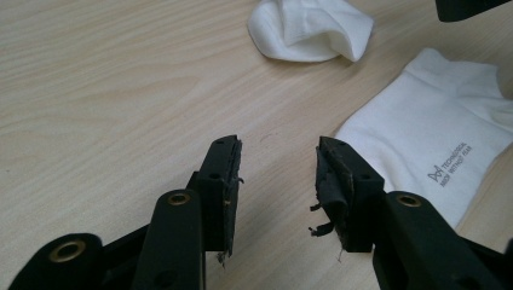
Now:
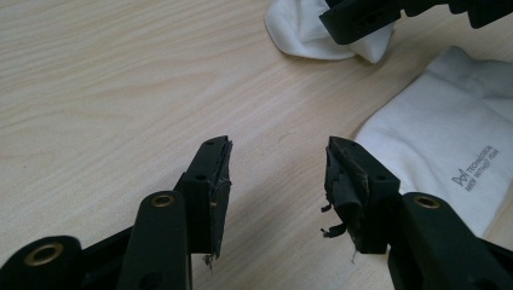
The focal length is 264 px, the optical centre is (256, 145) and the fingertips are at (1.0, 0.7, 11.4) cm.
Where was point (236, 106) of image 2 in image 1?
[219, 109]
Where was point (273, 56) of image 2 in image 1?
[255, 59]
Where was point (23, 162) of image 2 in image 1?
[6, 166]
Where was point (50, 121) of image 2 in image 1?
[33, 126]
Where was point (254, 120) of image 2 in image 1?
[237, 121]
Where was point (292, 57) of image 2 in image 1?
[274, 60]
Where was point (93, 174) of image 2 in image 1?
[77, 177]
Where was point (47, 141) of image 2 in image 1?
[31, 146]
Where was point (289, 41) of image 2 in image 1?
[272, 45]
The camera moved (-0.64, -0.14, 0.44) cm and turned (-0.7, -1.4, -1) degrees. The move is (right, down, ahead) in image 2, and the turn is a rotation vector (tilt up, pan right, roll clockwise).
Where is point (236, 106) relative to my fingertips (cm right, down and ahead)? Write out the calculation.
Same point in image 1: (219, 109)
Lens distortion: small
Without the rotation = (219, 109) rotated by (0.7, 1.4, 1) degrees = (226, 105)
Disparity in x = 226 − 236 = -10 px
Pixels from centre = 226 − 256 = -30 px
Depth = (focal length × move right − pixels from centre × move ahead) ÷ disparity = (264 × (-0.64) − (-30) × 0.44) ÷ (-10) = (-168.96 − (-13.2)) ÷ (-10) = -155.76 ÷ (-10) = 15.6 cm
Right of the camera = (x − centre x) × depth ÷ focal length = (236 − 256) × 15.6 ÷ 264 = -1.2 cm
Down from the camera = (y − centre y) × depth ÷ focal length = (106 − 145) × 15.6 ÷ 264 = -2.3 cm
From the fingertips = (right, down, depth) − fingertips = (-1.2, -2.3, 15.6) − (1.0, 0.7, 11.4) = (-2.2, -3.0, 4.2) cm
Between the fingers? no
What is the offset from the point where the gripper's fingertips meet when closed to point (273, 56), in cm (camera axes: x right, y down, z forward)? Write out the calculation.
Same point in image 1: (255, 59)
Lens distortion: small
Without the rotation = (255, 59) rotated by (0.7, 1.4, 1) degrees = (263, 55)
Disparity in x = 263 − 273 = -10 px
Pixels from centre = 263 − 256 = 7 px
Depth = (focal length × move right − pixels from centre × move ahead) ÷ disparity = (264 × (-0.64) − 7 × 0.44) ÷ (-10) = (-168.96 − 3.08) ÷ (-10) = -172.04 ÷ (-10) = 17.2 cm
Right of the camera = (x − centre x) × depth ÷ focal length = (273 − 256) × 17.2 ÷ 264 = 1.1 cm
Down from the camera = (y − centre y) × depth ÷ focal length = (56 − 145) × 17.2 ÷ 264 = -5.8 cm
From the fingertips = (right, down, depth) − fingertips = (1.1, -5.8, 17.2) − (1.0, 0.7, 11.4) = (0.1, -6.5, 5.8) cm
Between the fingers? no
